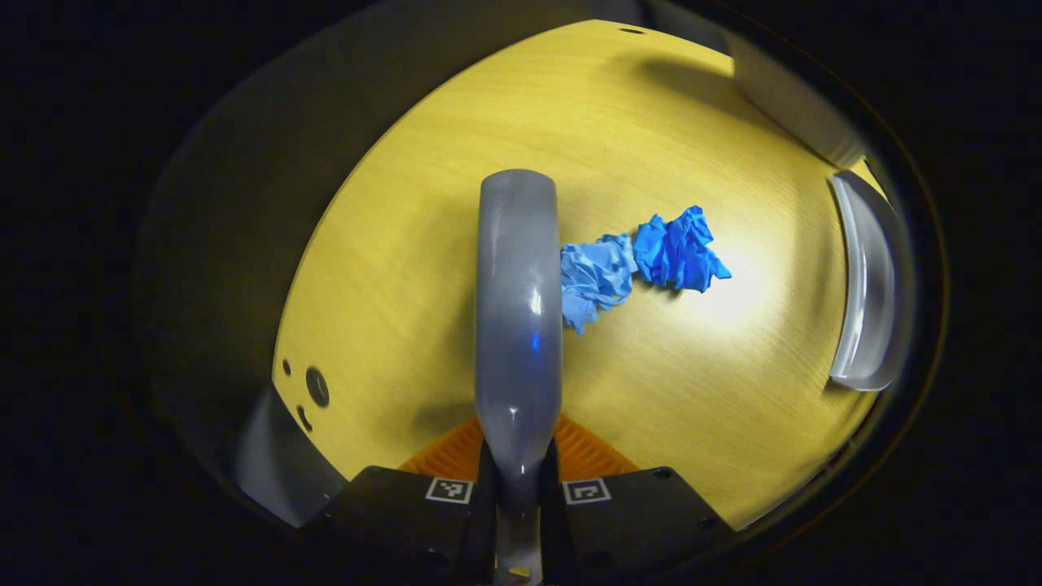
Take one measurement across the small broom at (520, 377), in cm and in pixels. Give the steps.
Real size ≈ 3.6 cm
Opposite edges: (475, 377), (561, 377)
Size in the image = 561 − 475 = 86 px
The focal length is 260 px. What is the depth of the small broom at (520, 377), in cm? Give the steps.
Depth = focal length × real size / size in the image = 260 × 3.6 / 86 = 10.9 cm
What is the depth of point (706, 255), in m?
0.111
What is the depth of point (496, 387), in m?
0.098
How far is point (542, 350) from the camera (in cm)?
10.3
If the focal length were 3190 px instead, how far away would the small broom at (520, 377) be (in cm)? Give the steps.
Depth = focal length × real size / size in the image = 3190 × 3.6 / 86 = 133.5 cm
